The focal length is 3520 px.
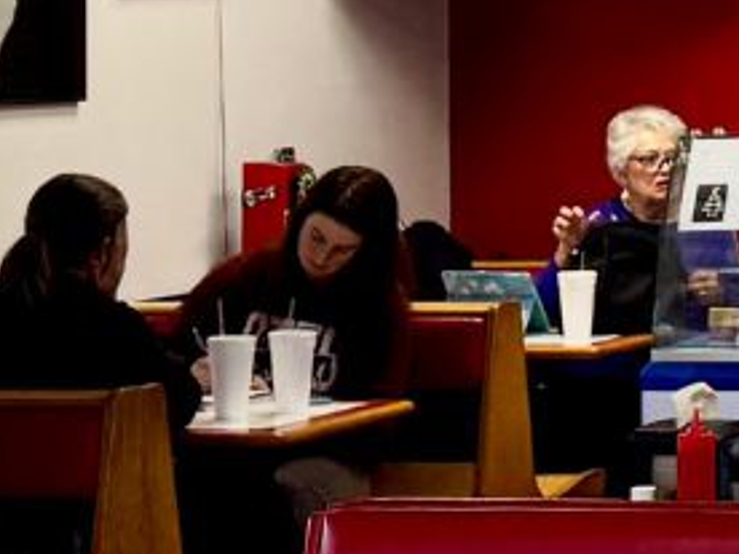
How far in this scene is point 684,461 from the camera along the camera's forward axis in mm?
4531

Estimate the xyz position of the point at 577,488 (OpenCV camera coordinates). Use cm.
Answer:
(41, 42, 707)

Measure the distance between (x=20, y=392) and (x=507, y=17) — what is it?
4.30 m

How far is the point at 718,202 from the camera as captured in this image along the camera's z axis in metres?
6.24

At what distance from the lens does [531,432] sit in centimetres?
772

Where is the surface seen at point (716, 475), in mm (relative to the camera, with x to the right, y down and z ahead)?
(472, 275, 4895)

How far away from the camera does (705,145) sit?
626cm

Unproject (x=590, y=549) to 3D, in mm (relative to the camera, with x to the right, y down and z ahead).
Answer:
(216, 269, 3514)

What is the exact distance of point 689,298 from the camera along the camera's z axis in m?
6.18

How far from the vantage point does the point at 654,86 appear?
978 centimetres

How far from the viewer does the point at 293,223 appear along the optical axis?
24.4ft

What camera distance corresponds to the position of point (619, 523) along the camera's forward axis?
11.6 ft

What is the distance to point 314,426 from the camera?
21.3 ft
